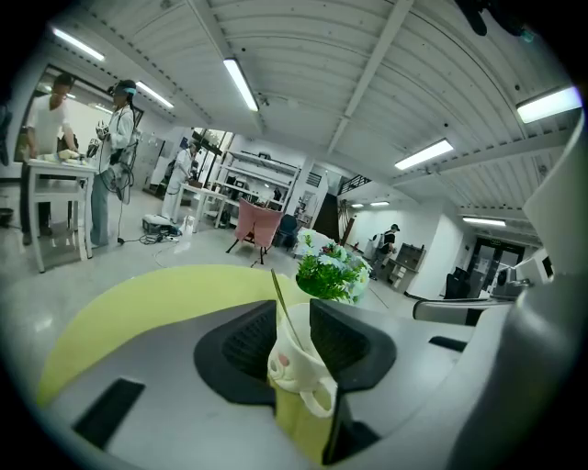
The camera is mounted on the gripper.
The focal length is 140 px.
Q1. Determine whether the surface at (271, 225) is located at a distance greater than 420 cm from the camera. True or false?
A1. False

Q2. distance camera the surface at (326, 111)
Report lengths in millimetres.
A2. ~2029 mm

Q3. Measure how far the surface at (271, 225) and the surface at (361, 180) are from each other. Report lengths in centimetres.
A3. ~413.8 cm

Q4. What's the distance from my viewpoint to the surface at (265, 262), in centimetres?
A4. ~226.6 cm

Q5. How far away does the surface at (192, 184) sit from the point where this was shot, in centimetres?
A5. ~226.4 cm

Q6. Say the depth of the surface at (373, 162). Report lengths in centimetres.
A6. ~330.4 cm

